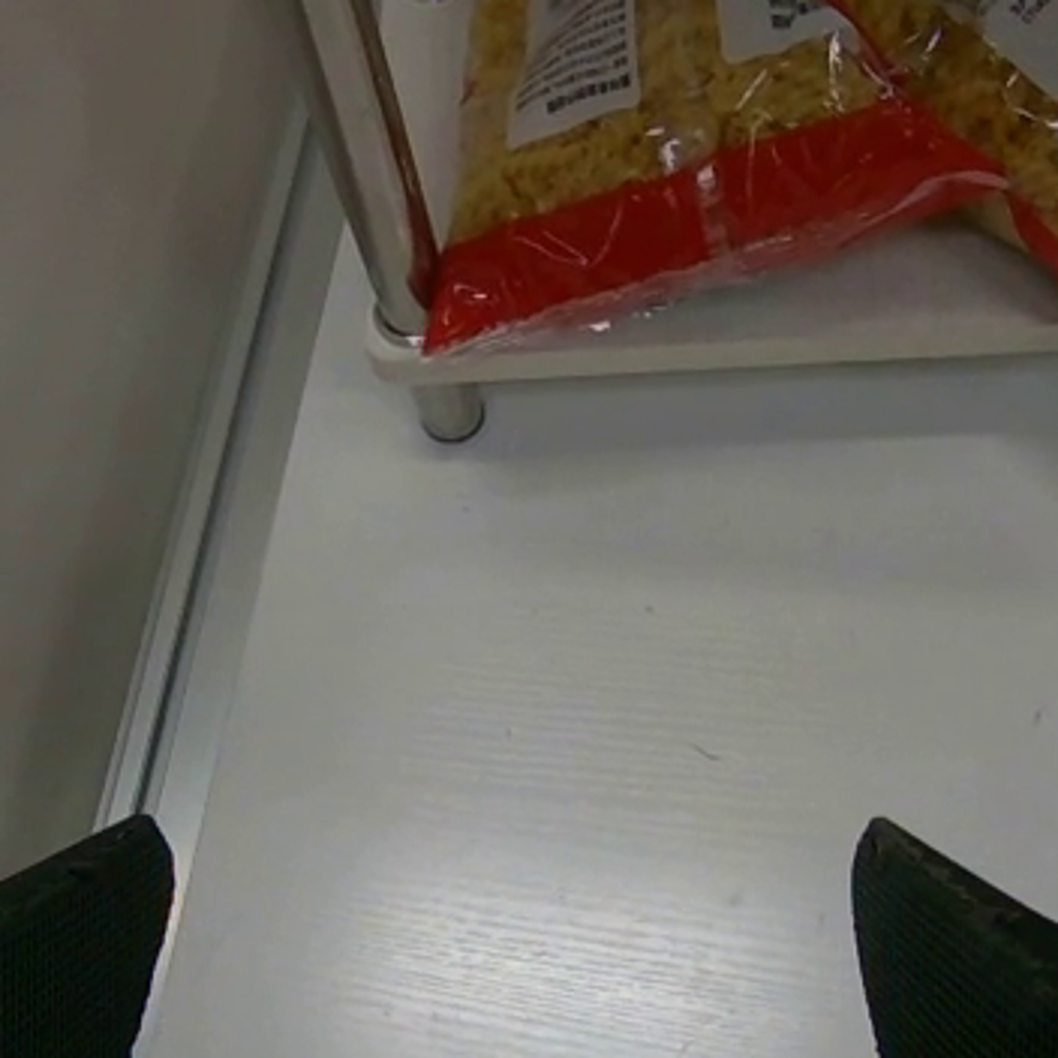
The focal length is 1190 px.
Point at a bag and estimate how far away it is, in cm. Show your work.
Pixel: (674, 130)
Opposite edges: (461, 162), (984, 162)
Span in the image = 984 − 461 = 523 px
True span ≈ 16.0 cm
Distance from the camera = focal length × true span / span in the image = 1190 × 16.0 / 523 = 36.4 cm
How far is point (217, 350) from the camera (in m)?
0.51
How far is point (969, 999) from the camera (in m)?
0.10
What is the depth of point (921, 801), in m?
0.41
